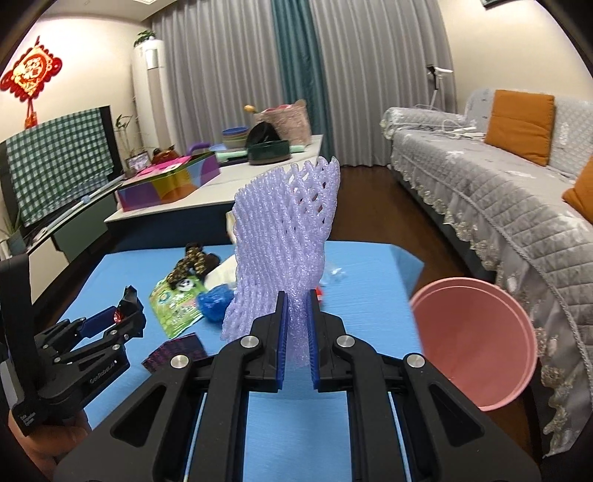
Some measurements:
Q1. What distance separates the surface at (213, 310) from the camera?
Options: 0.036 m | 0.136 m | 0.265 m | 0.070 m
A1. 0.265 m

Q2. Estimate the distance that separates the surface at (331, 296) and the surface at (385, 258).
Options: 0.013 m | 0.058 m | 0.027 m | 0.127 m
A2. 0.127 m

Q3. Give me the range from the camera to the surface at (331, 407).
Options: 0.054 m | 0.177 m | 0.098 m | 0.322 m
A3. 0.177 m

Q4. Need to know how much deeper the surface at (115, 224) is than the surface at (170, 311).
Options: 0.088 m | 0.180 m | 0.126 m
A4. 0.180 m

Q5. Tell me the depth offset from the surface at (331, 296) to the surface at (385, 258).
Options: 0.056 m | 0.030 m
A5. 0.056 m

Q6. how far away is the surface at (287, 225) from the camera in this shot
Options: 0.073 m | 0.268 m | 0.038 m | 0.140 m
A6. 0.140 m

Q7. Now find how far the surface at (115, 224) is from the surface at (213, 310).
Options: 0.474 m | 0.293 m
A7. 0.474 m

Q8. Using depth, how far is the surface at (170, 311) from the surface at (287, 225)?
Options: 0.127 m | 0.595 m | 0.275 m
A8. 0.275 m

